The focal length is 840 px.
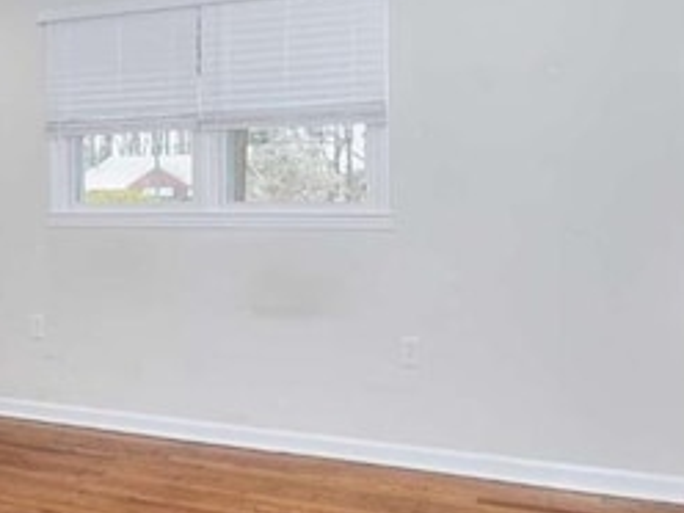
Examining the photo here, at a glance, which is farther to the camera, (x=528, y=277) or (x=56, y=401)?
(x=56, y=401)

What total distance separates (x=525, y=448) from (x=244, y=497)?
3.90 feet

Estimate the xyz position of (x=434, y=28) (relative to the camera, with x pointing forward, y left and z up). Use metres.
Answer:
(3.66, -0.38, 0.99)

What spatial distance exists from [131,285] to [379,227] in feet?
4.31

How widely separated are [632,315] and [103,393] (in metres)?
2.50

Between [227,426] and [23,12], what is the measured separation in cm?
240

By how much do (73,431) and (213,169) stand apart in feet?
4.97

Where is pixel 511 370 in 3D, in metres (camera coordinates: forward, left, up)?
(3.70, -0.68, -0.46)

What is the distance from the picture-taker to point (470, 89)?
364 cm

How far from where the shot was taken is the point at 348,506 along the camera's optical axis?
3.36m

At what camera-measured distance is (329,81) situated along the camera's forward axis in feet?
12.5

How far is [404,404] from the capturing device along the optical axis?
384 cm

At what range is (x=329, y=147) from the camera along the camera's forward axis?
154 inches

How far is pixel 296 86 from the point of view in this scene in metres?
3.86

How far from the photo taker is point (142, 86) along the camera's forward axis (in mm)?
4073

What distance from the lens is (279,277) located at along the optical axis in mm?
3959

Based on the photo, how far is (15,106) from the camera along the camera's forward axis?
168 inches

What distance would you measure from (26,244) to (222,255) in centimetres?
114

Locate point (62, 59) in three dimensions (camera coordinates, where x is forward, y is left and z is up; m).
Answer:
(4.17, 1.47, 1.03)

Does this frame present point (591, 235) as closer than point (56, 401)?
Yes
